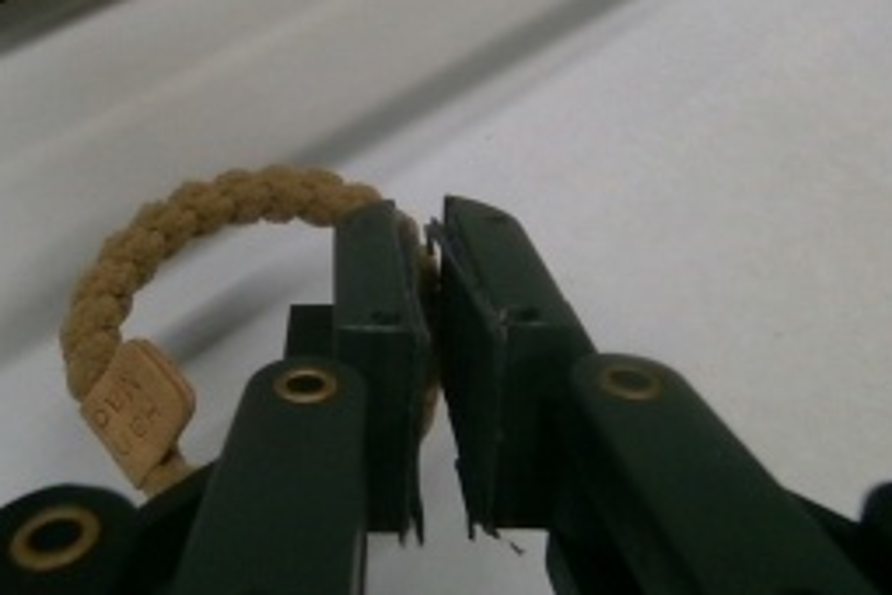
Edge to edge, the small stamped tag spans 1.3 cm.
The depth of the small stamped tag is 9.1 cm.
